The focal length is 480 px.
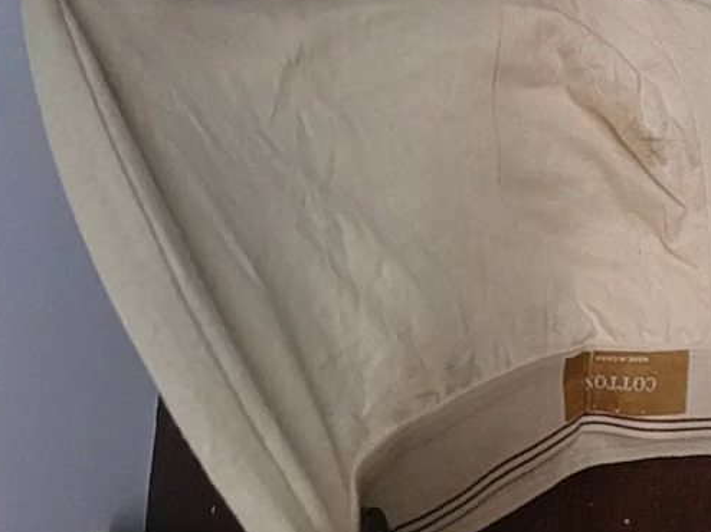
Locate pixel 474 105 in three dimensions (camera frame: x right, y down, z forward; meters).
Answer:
(0.057, -0.076, 0.218)

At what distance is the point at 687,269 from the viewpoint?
17.3 centimetres

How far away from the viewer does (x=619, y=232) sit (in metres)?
0.186

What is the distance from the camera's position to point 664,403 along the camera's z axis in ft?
0.556

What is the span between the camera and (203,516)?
1.346 feet

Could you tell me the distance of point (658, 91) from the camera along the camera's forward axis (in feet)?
0.600

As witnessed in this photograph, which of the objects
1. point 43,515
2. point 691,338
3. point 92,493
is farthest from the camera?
point 92,493

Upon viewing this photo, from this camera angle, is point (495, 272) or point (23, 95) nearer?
point (495, 272)

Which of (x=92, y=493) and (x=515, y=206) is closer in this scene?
(x=515, y=206)

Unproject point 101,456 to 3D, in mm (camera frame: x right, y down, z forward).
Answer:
(-306, 229, 498)

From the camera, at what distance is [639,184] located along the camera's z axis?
0.184 m

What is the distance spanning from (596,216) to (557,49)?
0.291 feet

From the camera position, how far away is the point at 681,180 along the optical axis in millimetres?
176

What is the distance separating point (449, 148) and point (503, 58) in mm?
61

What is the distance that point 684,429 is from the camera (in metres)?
0.163

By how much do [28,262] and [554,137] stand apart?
1.813 ft

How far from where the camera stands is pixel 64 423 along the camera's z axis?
1.564 ft

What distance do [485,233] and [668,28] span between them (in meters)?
0.149

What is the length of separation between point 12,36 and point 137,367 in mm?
480

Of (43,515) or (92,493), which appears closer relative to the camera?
(43,515)

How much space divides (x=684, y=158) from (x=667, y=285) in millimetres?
56

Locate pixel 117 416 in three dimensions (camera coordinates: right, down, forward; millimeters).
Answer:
(-291, 183, 523)

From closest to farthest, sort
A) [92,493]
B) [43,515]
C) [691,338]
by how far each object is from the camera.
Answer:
[691,338], [43,515], [92,493]
